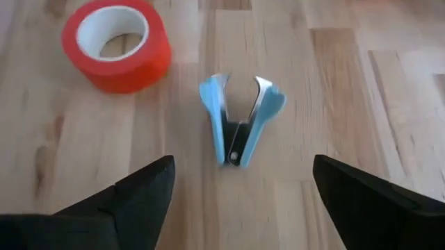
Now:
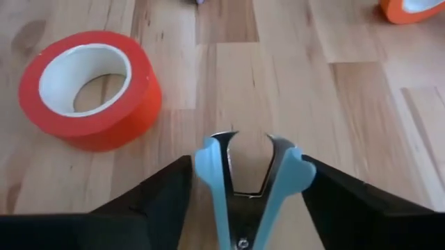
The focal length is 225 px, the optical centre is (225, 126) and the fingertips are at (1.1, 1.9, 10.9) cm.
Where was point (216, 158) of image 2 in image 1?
[215, 91]
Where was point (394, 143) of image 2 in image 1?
[356, 92]
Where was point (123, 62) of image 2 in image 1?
[141, 21]
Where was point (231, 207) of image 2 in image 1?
[226, 128]
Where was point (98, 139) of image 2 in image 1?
[123, 80]
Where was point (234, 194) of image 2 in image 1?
[228, 122]
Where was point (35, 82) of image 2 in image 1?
[74, 32]
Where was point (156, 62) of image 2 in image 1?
[167, 24]
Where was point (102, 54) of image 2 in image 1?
[124, 14]
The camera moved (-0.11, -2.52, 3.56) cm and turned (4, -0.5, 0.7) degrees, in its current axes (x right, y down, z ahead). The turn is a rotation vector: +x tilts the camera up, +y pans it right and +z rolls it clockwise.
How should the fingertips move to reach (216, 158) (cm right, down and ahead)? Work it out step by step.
In image 1: (215, 91)
Lens distortion: small
With the camera's turn undone = (215, 91) rotated by (-4, 0.5, -0.7) degrees = (217, 107)
Shift in y = 107 - 158 = -51 px
Pixels from centre = 107 - 126 = -19 px
Depth = (focal length * move down - pixels from centre * move ahead) / shift = (225 * (-2.52) - (-19) * 3.56) / (-51) = (-567 - (-67.64)) / (-51) = -499.36 / (-51) = 9.8 cm
Right of the camera = (x - centre x) * depth / focal length = (216 - 225) * 9.8 / 225 = -0.4 cm
Down from the camera = (y - centre y) * depth / focal length = (158 - 126) * 9.8 / 225 = 1.4 cm
Offset = (right, down, depth) - fingertips = (-0.4, 1.4, 9.8) - (1.1, 1.9, 10.9) = (-1.5, -0.5, -1.1) cm
Between the fingers? yes
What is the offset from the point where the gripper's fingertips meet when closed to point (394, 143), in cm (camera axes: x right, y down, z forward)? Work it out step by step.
In image 1: (356, 92)
Lens distortion: small
With the camera's turn undone = (356, 92) rotated by (-4, 0.5, -0.7) degrees = (357, 106)
Shift in x = 357 - 394 = -37 px
Pixels from centre = 357 - 225 = 132 px
Depth = (focal length * move right - pixels from centre * move ahead) / shift = (225 * (-0.11) - 132 * 3.56) / (-37) = (-24.75 - 469.92) / (-37) = -494.67 / (-37) = 13.4 cm
Right of the camera = (x - centre x) * depth / focal length = (394 - 225) * 13.4 / 225 = 10.1 cm
Down from the camera = (y - centre y) * depth / focal length = (143 - 126) * 13.4 / 225 = 1.0 cm
Offset = (right, down, depth) - fingertips = (10.1, 1.0, 13.4) - (1.1, 1.9, 10.9) = (9.0, -0.9, 2.5) cm
Between the fingers? no
